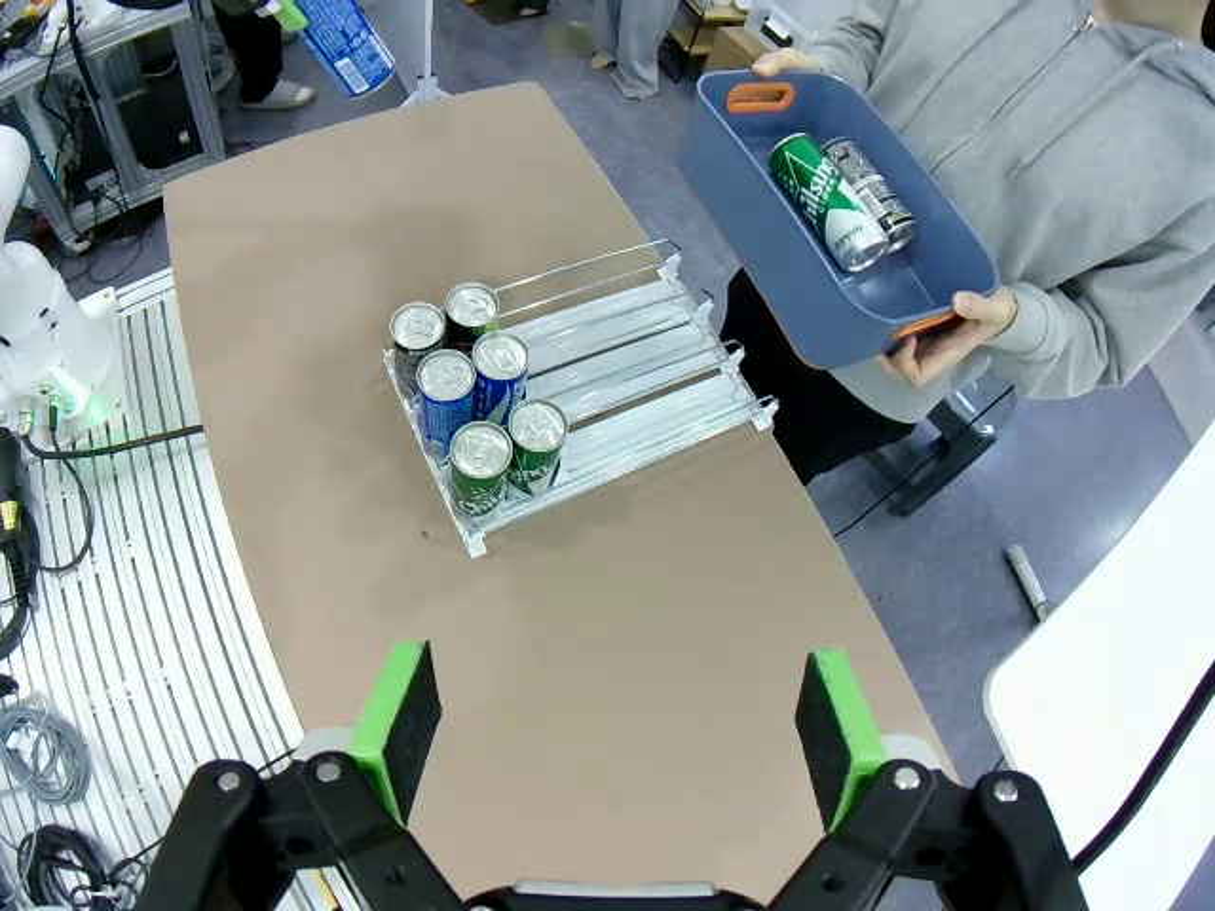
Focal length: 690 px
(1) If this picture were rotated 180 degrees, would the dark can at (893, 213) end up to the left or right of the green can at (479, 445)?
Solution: left
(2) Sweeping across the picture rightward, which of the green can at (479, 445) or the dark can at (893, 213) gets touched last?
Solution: the dark can
